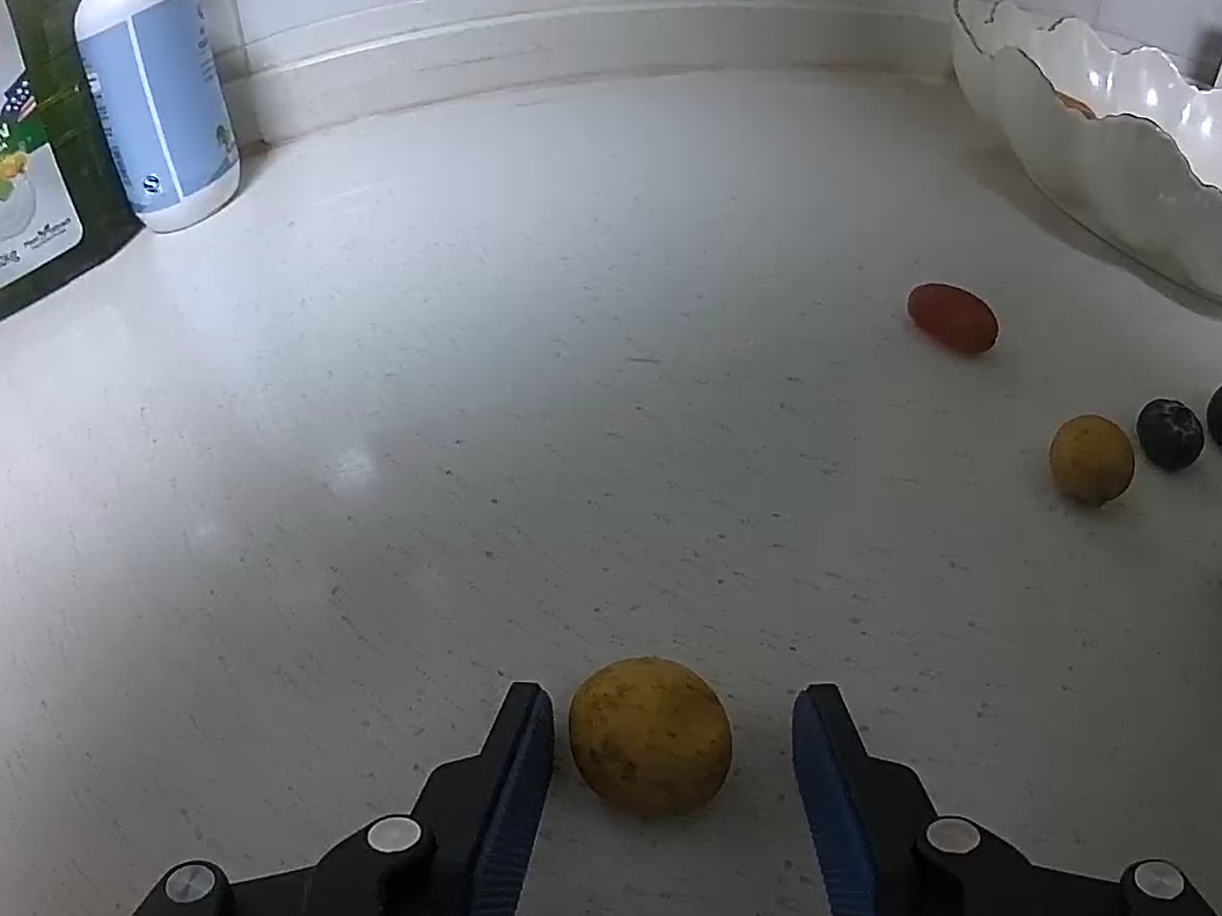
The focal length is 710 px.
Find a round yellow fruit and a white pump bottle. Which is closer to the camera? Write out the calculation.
Round yellow fruit: at (649, 737), depth ≈ 10.3 cm
White pump bottle: at (154, 82), depth ≈ 19.5 cm
Comparison: 10.3 < 19.5
Closer to the camera: round yellow fruit
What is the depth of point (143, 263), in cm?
23.8
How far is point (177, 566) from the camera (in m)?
0.145
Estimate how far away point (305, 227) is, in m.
0.244
